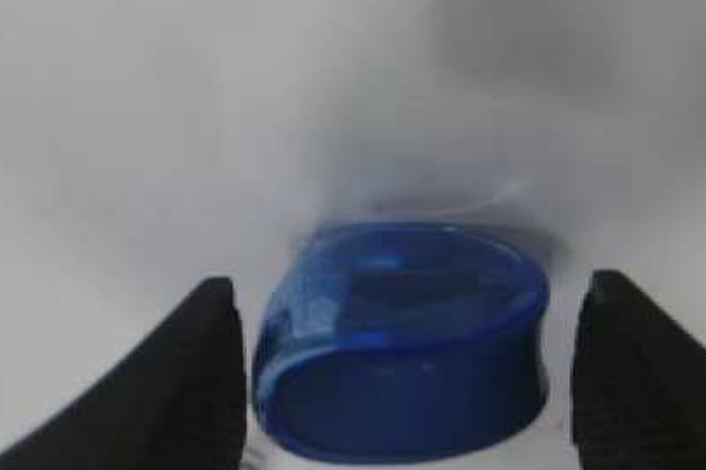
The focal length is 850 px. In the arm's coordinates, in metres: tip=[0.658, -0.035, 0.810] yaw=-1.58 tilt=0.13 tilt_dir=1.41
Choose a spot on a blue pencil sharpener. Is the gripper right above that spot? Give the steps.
Blue pencil sharpener: pixel (404, 338)
Spot straight below the gripper: (404, 297)
Error right in the image ~ 0.002 m
Error up in the image ~ 0.005 m (measured parallel to the ground, though from here the point appears below the landing spot)
Image right, in the arm's axes = (cos(yaw), sin(yaw)) = (cos(-1.58), sin(-1.58)) = (-0.009, -1.000)
Image up, in the arm's axes = (-sin(yaw), cos(yaw)) = (1.000, -0.009)
Move = error right * image right + error up * image up = 0.002 * (-0.009, -1.000) + 0.005 * (1.000, -0.009) = (0.005, -0.002) m
New position = tip + move = (0.658, -0.035) + (0.005, -0.002) = (0.663, -0.037) m
Length of the move = sqrt(0.005**2 + (-0.002)**2) = 0.005 m
Lined up (within 0.02 m)? 0.005 < 0.02, so yes
